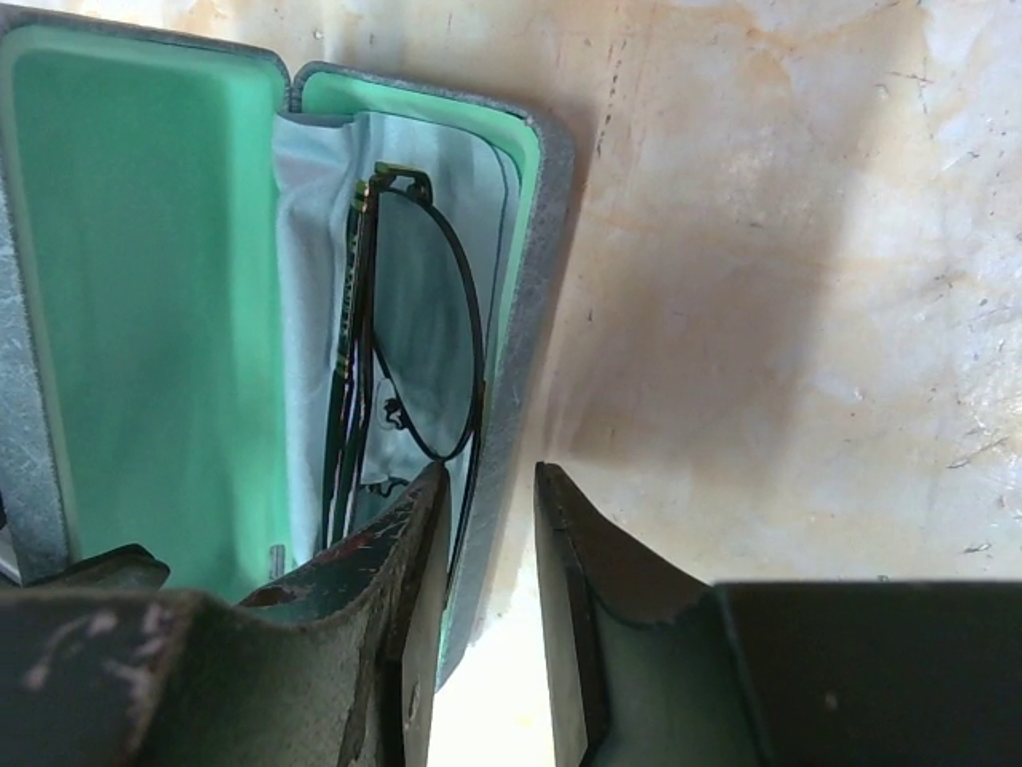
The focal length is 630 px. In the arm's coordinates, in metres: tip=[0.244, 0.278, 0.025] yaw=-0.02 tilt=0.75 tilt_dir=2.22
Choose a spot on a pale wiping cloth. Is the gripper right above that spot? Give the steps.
Pale wiping cloth: pixel (321, 160)
Where the gripper would land: (495, 473)
Offset right in the image ≈ -0.037 m
Offset up in the image ≈ 0.069 m
Image right, in the arm's axes = (cos(yaw), sin(yaw)) = (cos(-0.02), sin(-0.02)) = (1.000, -0.020)
Image up, in the arm's axes = (-sin(yaw), cos(yaw)) = (0.020, 1.000)
Move = offset right * image right + offset up * image up = -0.037 * (1.000, -0.020) + 0.069 * (0.020, 1.000) = (-0.036, 0.070) m
Goal = tip + move = (0.244, 0.278) + (-0.036, 0.070) = (0.208, 0.348) m
Length of the move = sqrt((-0.036)^2 + 0.070^2) = 0.079 m
Lined up (within 0.02 m)? 0.079 >= 0.02, so no
